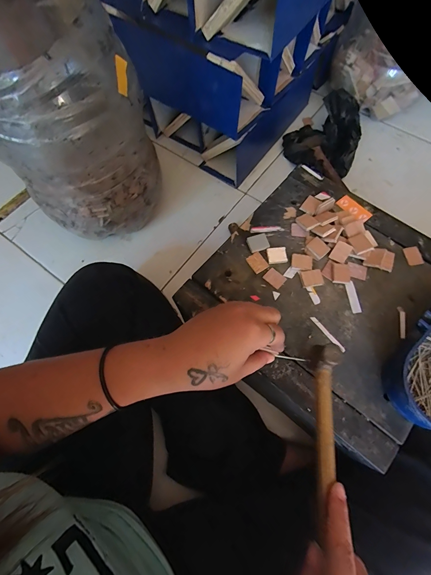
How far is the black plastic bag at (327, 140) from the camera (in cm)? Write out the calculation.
Edges: (339, 88), (339, 179)
Real size ≈ 21.1 cm
Size in the image = 179 - 88 = 91 px
Focal length ≈ 280 px
Depth = focal length * real size / size in the image = 280 * 21.1 / 91 = 64.9 cm
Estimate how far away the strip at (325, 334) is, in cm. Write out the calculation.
Edges: (310, 317), (344, 352)
Real size ≈ 5.5 cm
Size in the image = sqrt((344 - 310)^2 + (352 - 317)^2) = 49 px
Depth = focal length * real size / size in the image = 280 * 5.5 / 49 = 31.4 cm
